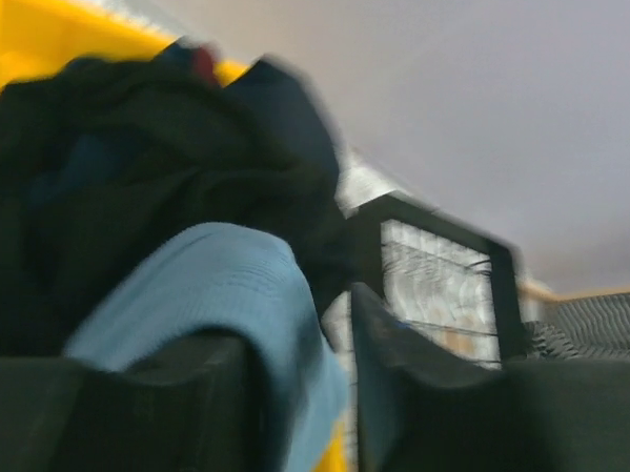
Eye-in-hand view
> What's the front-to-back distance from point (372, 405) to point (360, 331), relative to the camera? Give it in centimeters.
2.2 centimetres
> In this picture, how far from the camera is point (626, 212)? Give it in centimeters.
61.4 centimetres
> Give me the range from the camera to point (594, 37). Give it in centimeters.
38.6 centimetres
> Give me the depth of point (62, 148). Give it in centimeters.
21.3 centimetres
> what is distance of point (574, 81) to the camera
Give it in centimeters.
43.0 centimetres
